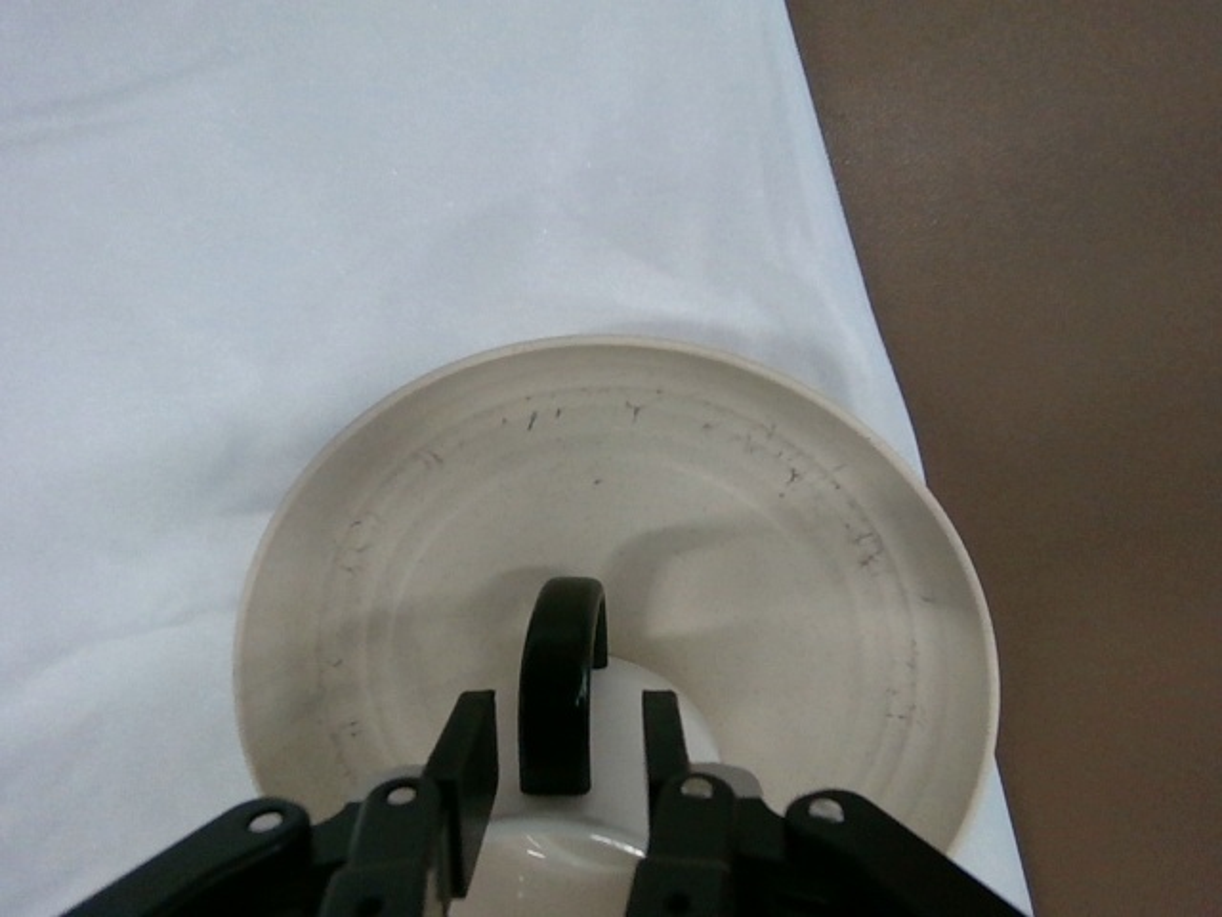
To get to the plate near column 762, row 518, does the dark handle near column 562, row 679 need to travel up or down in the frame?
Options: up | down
up
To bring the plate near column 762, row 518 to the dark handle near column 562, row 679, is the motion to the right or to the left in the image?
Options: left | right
left
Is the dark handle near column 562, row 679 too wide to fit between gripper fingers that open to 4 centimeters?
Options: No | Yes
No
